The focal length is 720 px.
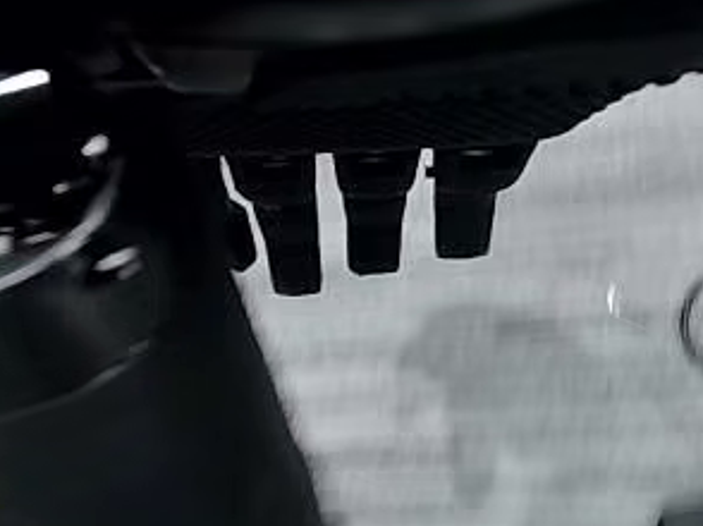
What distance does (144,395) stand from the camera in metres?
0.059

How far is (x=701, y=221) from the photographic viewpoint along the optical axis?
636 millimetres

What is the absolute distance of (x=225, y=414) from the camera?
0.214 ft

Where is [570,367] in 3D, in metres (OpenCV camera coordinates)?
(0.181, 0.088, 0.612)

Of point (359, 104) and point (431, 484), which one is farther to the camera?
point (431, 484)

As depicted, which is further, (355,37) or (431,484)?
(431,484)

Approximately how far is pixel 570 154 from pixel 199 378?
0.653 meters

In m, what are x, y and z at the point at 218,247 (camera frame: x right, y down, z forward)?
(-0.012, -0.001, 0.066)

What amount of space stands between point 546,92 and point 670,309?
1.978 feet

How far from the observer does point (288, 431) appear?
7.5cm

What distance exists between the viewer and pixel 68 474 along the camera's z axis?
58 millimetres

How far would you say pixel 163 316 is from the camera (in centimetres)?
5.9

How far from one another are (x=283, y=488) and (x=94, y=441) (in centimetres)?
2.2

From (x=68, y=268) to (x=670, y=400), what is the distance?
24.21 inches

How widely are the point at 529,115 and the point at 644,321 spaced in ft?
1.938

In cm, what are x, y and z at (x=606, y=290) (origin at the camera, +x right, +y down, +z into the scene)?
(21.3, 2.5, 62.9)

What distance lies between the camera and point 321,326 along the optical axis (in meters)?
0.657

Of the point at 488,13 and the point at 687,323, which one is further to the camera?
the point at 687,323

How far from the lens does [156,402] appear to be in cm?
5.9

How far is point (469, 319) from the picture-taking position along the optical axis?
63.7 centimetres

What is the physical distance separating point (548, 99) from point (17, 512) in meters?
0.060
